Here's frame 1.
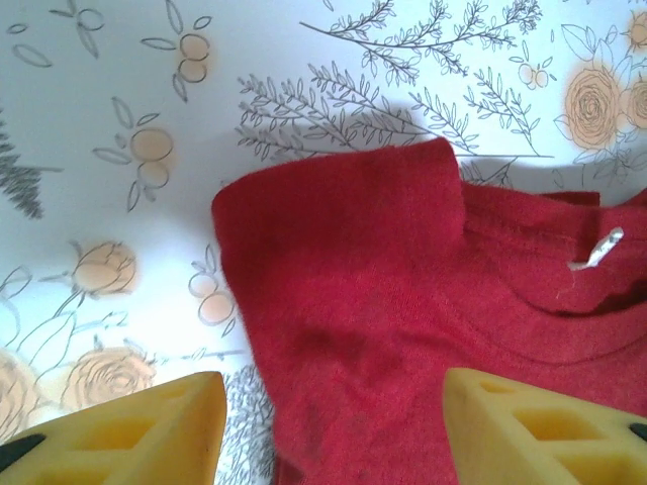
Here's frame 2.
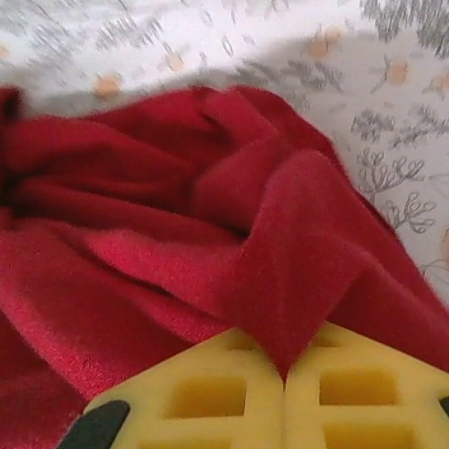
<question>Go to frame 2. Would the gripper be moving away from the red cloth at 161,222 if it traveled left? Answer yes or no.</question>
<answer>no</answer>
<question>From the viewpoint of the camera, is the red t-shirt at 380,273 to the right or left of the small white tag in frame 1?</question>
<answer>left</answer>
